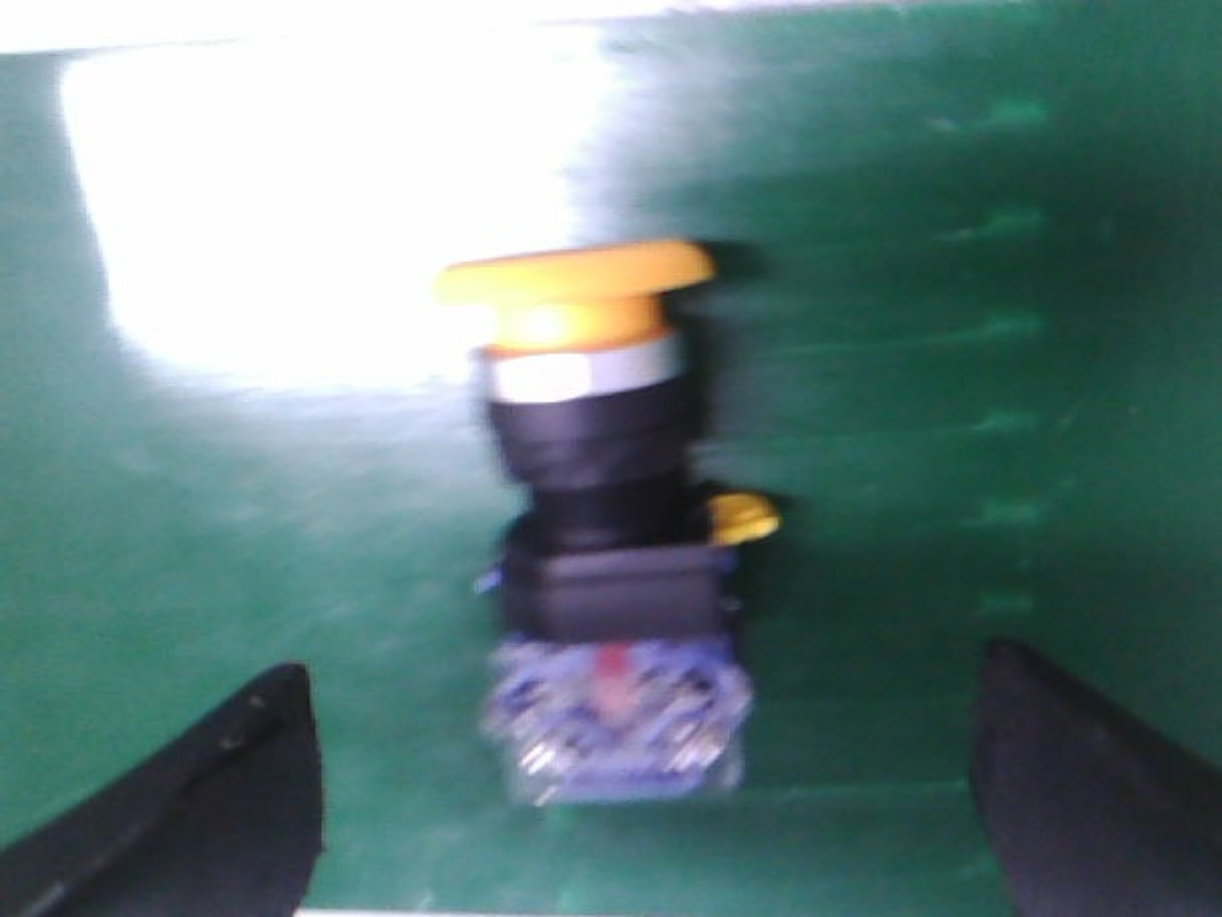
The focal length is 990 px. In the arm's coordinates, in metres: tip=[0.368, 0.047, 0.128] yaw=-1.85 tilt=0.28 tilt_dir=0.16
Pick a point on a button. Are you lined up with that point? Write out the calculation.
Button: pixel (603, 521)
Spot straight below the gripper: (696, 612)
Offset right in the image ~ -0.014 m
Offset up in the image ~ 0.017 m
Image right, in the arm's axes = (cos(yaw), sin(yaw)) = (cos(-1.85), sin(-1.85)) = (-0.276, -0.961)
Image up, in the arm's axes = (-sin(yaw), cos(yaw)) = (0.961, -0.276)
Move = offset right * image right + offset up * image up = -0.014 * (-0.276, -0.961) + 0.017 * (0.961, -0.276) = (0.020, 0.009) m
Target = tip + move = (0.368, 0.047) + (0.020, 0.009) = (0.388, 0.056) m
Distance to move = sqrt(0.020**2 + 0.009**2) = 0.022 m
Lined up (within 0.02 m)? 0.022 >= 0.02, so no
